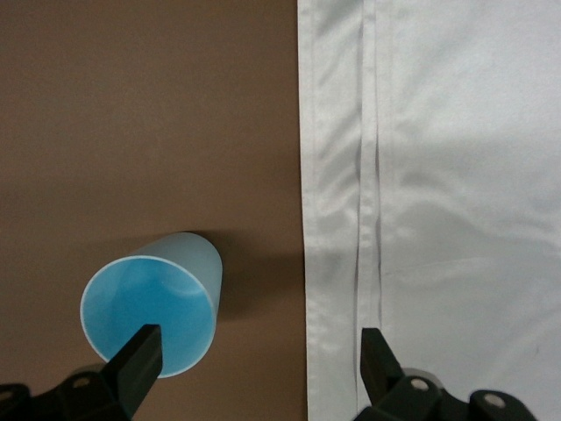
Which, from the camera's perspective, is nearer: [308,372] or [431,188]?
[431,188]

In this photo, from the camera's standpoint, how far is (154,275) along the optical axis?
267 mm

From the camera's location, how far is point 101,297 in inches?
8.07

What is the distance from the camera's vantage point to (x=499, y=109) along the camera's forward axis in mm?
242

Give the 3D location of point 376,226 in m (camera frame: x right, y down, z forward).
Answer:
(0.072, 0.010, 0.261)

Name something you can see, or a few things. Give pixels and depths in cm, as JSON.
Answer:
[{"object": "cup", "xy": [151, 306], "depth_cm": 24.9}]

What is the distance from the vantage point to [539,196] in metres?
0.256

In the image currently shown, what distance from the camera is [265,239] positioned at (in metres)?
0.265

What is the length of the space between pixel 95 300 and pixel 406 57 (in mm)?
255

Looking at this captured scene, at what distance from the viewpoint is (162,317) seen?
247 millimetres

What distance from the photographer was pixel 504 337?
283 millimetres

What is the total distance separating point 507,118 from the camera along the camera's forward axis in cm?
24.4

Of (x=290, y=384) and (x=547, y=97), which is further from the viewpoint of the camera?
(x=290, y=384)

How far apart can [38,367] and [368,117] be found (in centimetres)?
33.9

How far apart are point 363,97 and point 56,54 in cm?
21.6

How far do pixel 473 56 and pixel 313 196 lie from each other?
0.148 meters

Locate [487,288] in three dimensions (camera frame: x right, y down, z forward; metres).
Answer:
(0.166, 0.060, 0.273)
